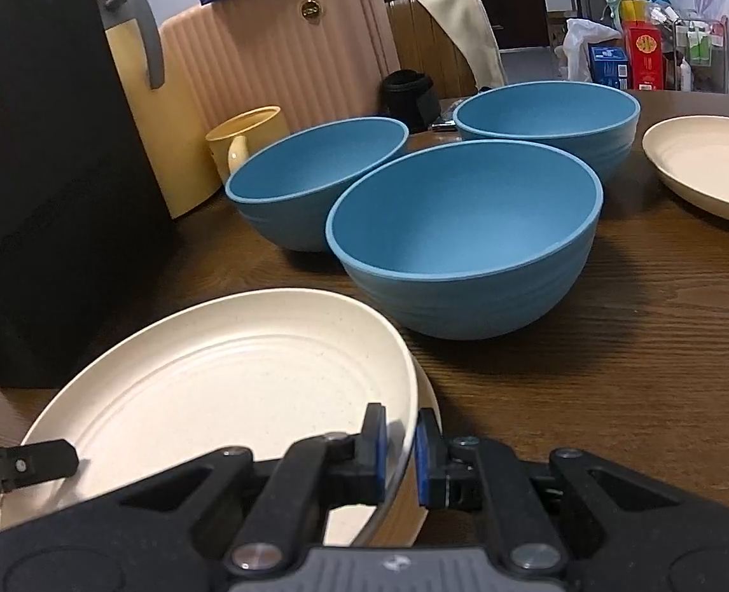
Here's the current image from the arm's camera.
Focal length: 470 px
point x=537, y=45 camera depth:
4112 millimeters
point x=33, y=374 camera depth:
346 millimeters
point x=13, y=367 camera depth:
347 millimeters
